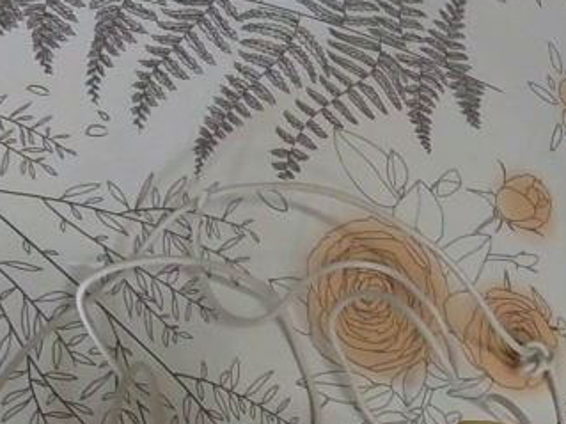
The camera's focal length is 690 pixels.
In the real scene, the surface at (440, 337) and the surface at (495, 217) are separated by 1.6 inches, point to point.
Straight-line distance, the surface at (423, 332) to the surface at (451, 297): 0.5 inches.
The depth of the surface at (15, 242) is 5.8 inches.
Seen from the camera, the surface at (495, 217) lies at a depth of 7.9 inches.
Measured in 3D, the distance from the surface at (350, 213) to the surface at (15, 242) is 3.3 inches.
